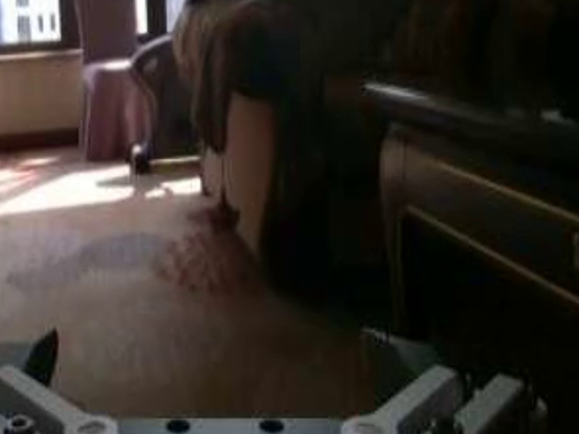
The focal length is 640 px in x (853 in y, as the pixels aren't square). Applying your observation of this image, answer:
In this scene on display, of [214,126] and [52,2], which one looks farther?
[52,2]

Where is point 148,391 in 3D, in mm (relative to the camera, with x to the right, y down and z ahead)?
(-337, 309, 1504)

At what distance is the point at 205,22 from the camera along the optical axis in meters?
2.002

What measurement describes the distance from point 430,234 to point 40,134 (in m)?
3.276

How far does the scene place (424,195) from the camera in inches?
55.74

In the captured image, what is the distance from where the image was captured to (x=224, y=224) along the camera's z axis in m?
2.565

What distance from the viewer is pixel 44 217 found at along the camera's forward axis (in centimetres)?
267.3

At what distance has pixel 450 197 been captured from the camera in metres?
1.334

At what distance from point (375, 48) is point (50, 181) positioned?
5.847 feet

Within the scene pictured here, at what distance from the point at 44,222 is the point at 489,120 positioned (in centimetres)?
203.8

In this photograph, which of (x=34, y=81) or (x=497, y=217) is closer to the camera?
(x=497, y=217)

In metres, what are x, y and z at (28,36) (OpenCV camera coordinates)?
(-1.762, -0.910, 4.039)

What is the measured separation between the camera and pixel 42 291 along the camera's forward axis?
6.545 feet

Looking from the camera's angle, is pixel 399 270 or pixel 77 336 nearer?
pixel 399 270

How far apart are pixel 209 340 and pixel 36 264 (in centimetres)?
85.3

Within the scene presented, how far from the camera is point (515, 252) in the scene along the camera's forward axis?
117.4cm

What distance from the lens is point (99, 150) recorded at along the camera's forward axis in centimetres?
365.7
